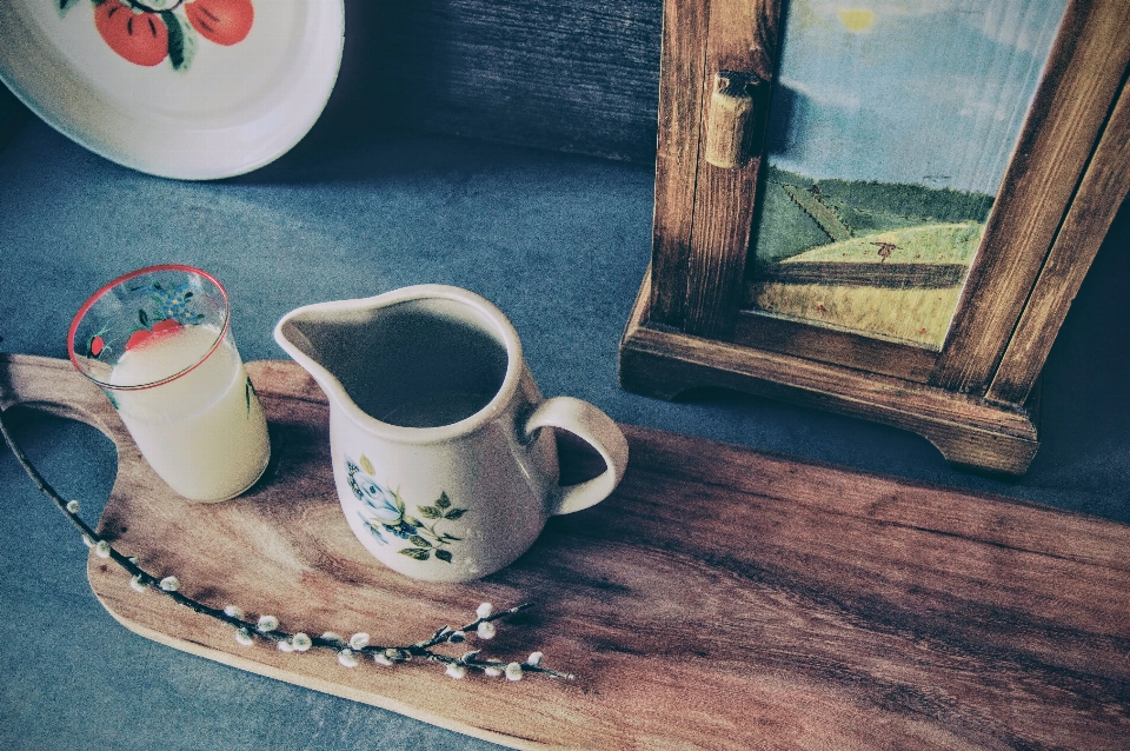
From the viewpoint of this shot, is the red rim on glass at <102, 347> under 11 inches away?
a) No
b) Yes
a)

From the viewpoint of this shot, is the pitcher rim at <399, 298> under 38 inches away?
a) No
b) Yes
b)

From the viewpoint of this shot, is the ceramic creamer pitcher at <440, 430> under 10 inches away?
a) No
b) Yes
a)

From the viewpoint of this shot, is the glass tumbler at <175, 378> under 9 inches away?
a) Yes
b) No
b)

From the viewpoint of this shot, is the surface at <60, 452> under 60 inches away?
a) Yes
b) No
a)

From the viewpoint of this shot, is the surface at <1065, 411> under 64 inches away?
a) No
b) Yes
b)

